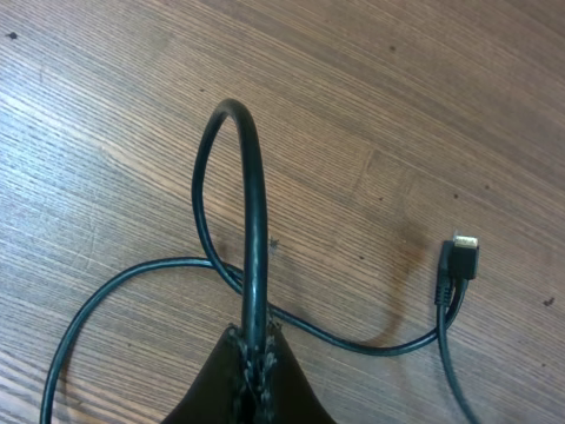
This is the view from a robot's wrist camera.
the point at 312,360 distance from the point at 194,225 (inches): 4.6
sensor-to-point at 312,360 distance (inches): 9.9
dist the point at 324,159 to the point at 438,324 (inches): 5.5
sensor-to-point at 324,159 distance (inches): 10.8
range to the point at 306,180 (inches): 10.5
